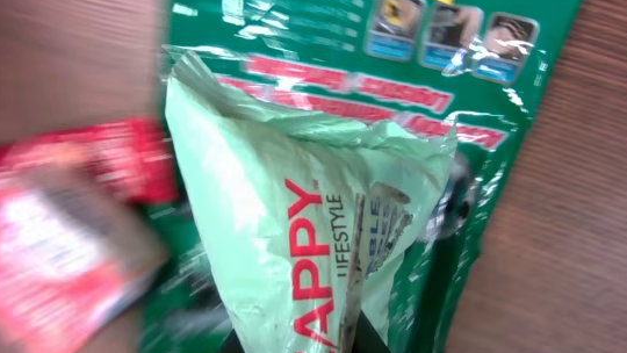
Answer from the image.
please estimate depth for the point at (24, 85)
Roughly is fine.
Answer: Around 158mm.
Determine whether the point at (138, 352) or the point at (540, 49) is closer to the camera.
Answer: The point at (540, 49).
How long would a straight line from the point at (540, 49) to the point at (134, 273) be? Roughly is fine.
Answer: Around 161mm.
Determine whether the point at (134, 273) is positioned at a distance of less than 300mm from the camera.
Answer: Yep.
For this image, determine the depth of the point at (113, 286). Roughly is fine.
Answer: Around 134mm.
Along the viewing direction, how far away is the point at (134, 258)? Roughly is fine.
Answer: Around 135mm.
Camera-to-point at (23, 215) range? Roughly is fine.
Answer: Around 127mm.
